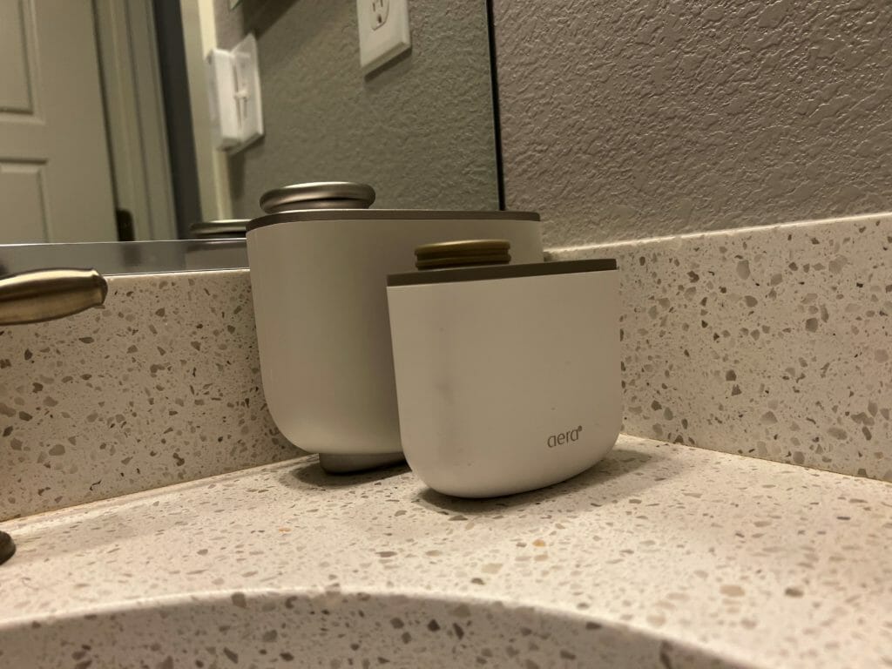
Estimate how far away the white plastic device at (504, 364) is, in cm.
35.2
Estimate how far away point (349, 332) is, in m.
0.419
